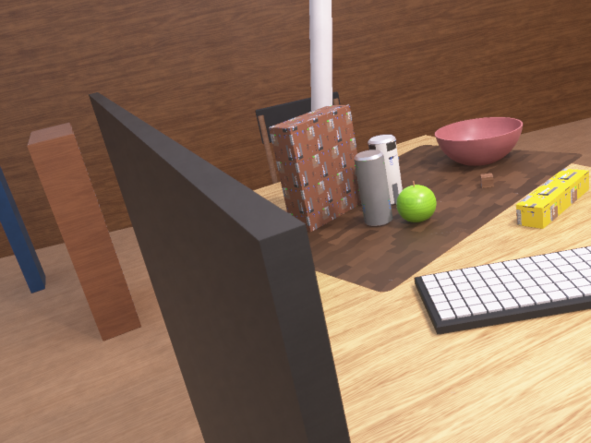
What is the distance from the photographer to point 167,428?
1.896 m

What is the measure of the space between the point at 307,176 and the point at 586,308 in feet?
1.709

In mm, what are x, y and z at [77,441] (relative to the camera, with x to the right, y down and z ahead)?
(-782, 788, 1928)

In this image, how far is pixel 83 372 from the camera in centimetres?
234.2

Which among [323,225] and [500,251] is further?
[323,225]

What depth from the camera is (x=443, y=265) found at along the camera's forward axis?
2.656ft

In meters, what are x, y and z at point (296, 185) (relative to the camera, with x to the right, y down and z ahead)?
(0.003, -0.068, 1.004)

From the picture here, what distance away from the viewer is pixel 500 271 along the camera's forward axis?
72.7cm

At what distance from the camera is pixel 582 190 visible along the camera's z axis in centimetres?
93.6

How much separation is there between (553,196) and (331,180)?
39.1cm

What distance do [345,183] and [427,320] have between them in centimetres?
44.4

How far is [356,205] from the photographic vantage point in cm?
110.7

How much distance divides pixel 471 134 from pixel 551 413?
0.888 meters

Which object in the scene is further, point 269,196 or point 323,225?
point 269,196

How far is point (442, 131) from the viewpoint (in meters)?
1.265

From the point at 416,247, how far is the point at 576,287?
26.6cm

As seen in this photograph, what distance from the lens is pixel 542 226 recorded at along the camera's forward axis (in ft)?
2.795

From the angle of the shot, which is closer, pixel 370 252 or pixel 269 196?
pixel 370 252

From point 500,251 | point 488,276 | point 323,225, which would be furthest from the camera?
point 323,225

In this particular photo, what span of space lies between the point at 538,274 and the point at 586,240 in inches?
5.93

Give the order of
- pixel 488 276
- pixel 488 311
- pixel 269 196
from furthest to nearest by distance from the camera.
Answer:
pixel 269 196
pixel 488 276
pixel 488 311

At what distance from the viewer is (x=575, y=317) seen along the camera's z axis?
633 mm

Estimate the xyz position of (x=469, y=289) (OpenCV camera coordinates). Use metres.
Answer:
(0.227, 0.089, 0.704)
